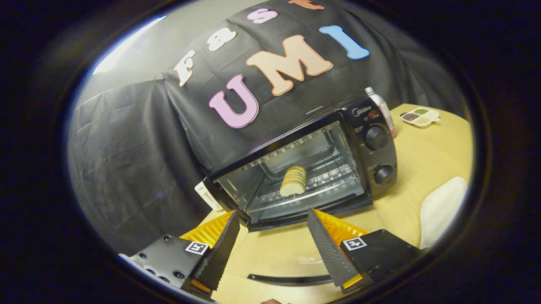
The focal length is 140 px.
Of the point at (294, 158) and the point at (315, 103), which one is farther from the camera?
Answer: the point at (315, 103)
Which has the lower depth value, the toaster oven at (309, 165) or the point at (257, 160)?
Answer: the point at (257, 160)
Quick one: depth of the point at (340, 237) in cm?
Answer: ~7.8 centimeters
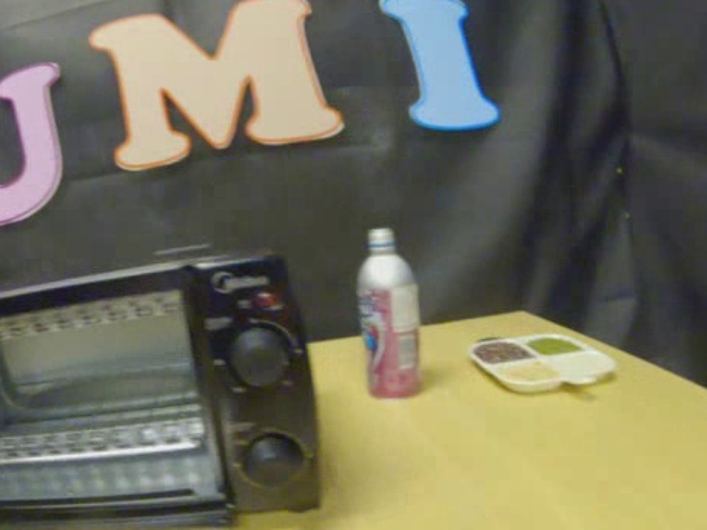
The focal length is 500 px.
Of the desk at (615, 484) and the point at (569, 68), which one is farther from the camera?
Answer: the point at (569, 68)
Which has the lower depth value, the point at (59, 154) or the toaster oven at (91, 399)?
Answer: the toaster oven at (91, 399)
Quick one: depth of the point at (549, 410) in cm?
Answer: ~46.0 centimeters
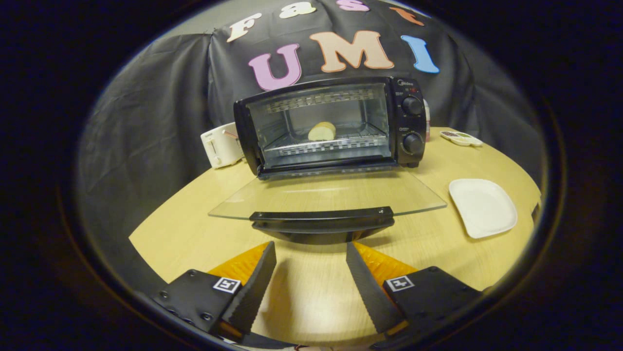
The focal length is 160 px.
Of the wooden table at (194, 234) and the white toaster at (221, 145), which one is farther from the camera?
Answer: the white toaster
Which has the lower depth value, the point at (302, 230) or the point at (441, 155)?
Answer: the point at (302, 230)
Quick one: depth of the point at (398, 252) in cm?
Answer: ~13.4 centimeters
